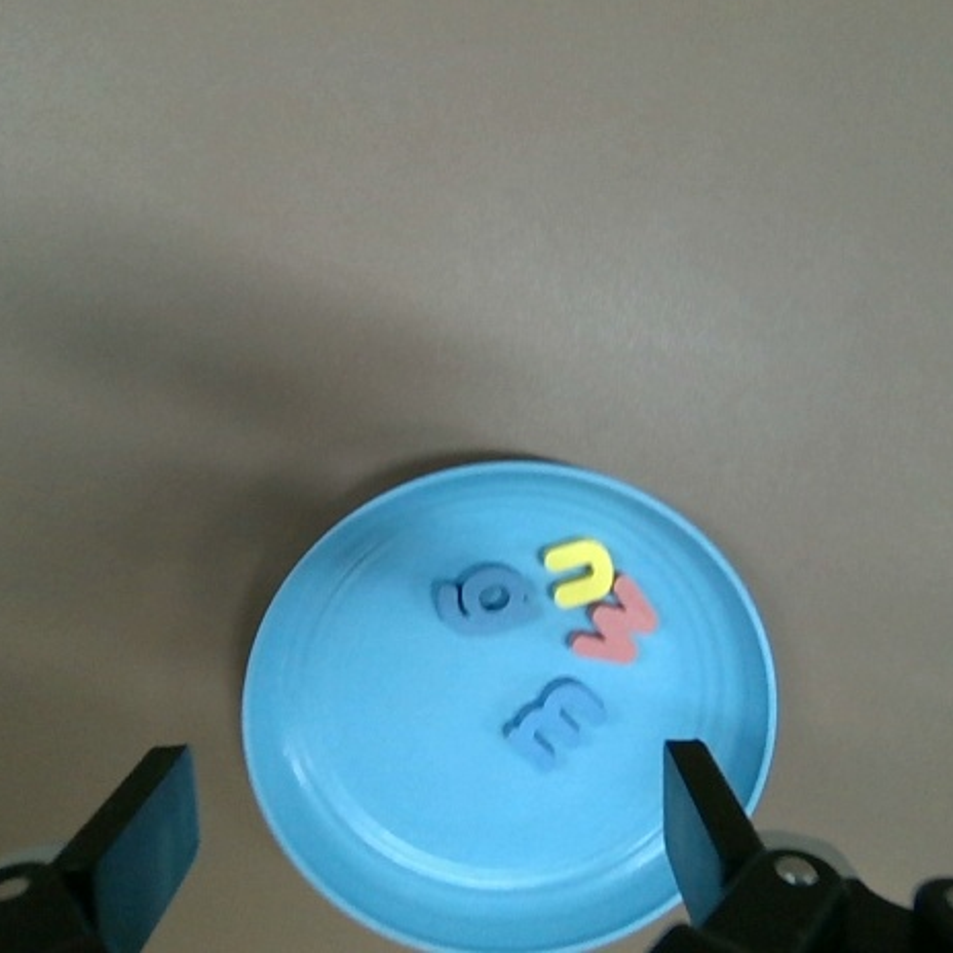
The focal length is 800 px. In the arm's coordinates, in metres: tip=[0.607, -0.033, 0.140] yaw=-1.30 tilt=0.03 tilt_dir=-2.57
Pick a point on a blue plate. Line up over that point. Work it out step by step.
Blue plate: pixel (452, 732)
Spot straight below the gripper: (447, 567)
Error right in the picture ~ 0.001 m
Error up in the picture ~ -0.067 m
Picture right, in the arm's axes = (cos(yaw), sin(yaw)) = (cos(-1.30), sin(-1.30)) = (0.267, -0.964)
Picture up, in the arm's axes = (-sin(yaw), cos(yaw)) = (0.964, 0.267)
Move = error right * picture right + error up * picture up = 0.001 * (0.267, -0.964) + (-0.067) * (0.964, 0.267) = (-0.064, -0.019) m
New position = tip + move = (0.607, -0.033) + (-0.064, -0.019) = (0.543, -0.052) m
Length of the move = sqrt((-0.064)**2 + (-0.019)**2) = 0.067 m
Lined up before moving (within 0.02 m)? 0.067 >= 0.02, so no
